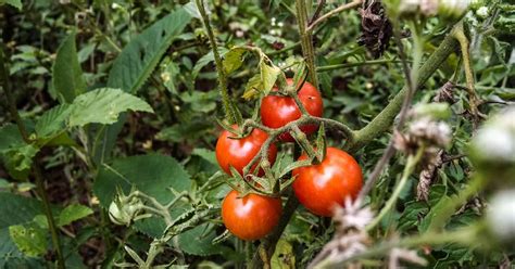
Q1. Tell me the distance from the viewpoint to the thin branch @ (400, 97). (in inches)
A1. 19.6 in

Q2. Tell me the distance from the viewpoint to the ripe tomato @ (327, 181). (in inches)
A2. 18.2 in

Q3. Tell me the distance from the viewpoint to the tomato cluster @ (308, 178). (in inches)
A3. 18.5 in

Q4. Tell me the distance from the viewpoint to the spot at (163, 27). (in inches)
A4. 29.9 in

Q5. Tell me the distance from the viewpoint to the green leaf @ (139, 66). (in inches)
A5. 29.5 in

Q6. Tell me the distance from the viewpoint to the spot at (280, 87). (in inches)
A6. 19.6 in

